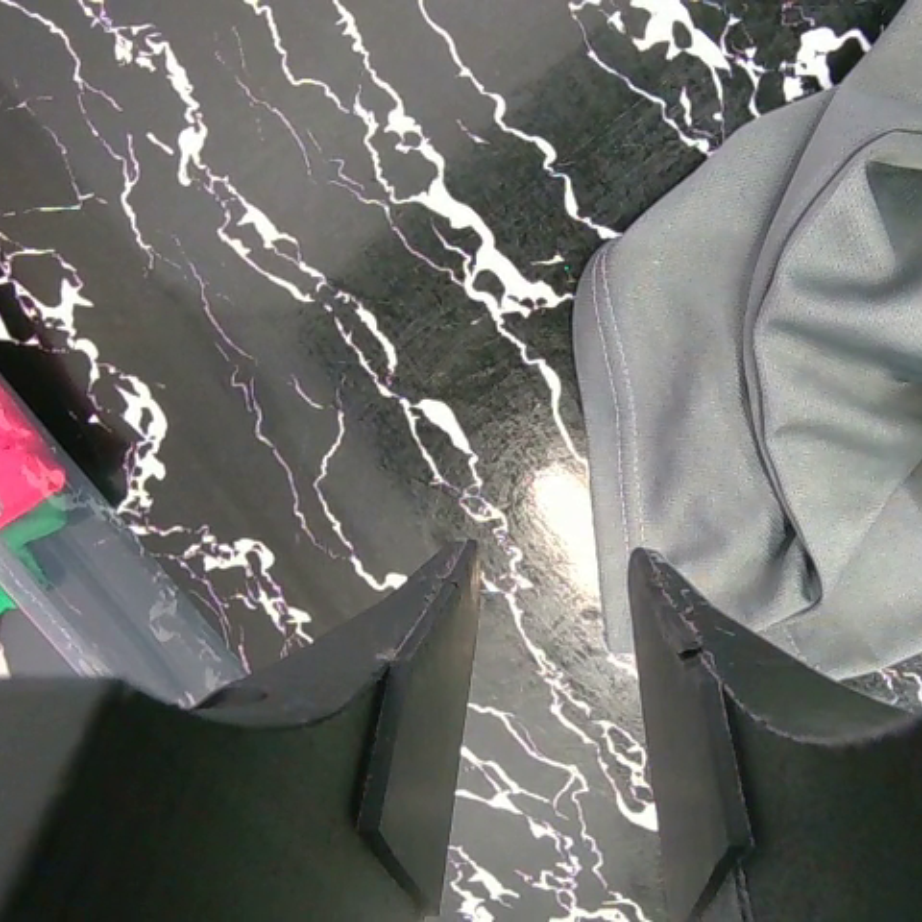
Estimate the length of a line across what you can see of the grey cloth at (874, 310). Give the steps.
True size ≈ 21.5 cm
Endpoints: (874, 48), (874, 667)
Apparent size = 667 − 48 = 619 px
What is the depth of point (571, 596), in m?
0.30
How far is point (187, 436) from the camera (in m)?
0.30
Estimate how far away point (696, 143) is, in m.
0.26
